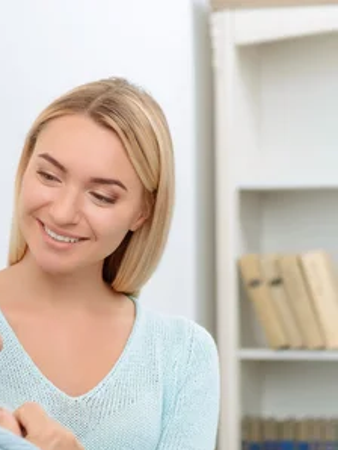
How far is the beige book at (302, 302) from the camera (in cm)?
417.2
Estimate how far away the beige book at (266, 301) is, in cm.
418.0
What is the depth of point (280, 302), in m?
4.188
